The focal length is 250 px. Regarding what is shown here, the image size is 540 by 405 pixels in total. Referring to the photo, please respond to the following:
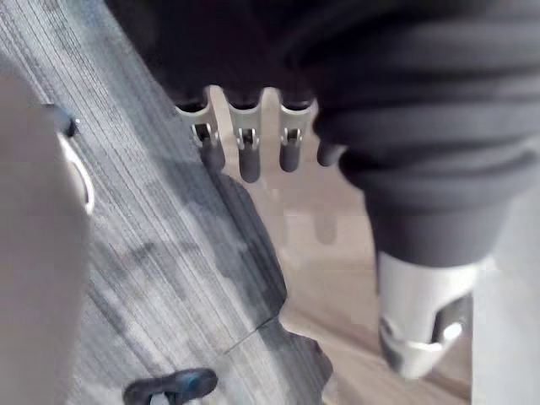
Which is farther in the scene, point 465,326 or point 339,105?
point 465,326

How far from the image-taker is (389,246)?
7.4 centimetres

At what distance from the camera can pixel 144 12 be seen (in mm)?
64

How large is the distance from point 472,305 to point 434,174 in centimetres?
13.6

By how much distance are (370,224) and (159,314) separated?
60.5cm

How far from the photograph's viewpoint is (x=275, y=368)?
2.266ft

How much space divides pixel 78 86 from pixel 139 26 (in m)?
0.588

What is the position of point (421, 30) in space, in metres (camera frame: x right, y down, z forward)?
(0.024, -0.030, 0.043)

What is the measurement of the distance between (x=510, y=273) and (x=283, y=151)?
0.445ft

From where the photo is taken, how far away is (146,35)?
0.226ft

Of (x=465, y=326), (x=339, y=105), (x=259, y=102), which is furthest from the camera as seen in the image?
(x=465, y=326)

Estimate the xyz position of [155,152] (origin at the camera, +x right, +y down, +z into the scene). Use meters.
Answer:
(-0.266, -0.125, 0.559)

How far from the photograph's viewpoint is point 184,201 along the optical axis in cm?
58.5

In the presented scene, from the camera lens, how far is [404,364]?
3.49 inches

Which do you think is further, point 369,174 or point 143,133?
point 143,133

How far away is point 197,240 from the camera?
599mm

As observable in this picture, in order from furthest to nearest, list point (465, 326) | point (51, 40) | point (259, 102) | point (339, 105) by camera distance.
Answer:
1. point (51, 40)
2. point (465, 326)
3. point (259, 102)
4. point (339, 105)

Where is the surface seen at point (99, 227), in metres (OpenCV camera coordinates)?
(-0.356, 0.035, 0.513)

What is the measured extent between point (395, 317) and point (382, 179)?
5.0 cm

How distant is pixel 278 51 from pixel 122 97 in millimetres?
600

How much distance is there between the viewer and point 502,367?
0.136 m

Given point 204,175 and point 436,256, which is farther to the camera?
point 204,175

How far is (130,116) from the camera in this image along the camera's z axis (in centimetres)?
53.8
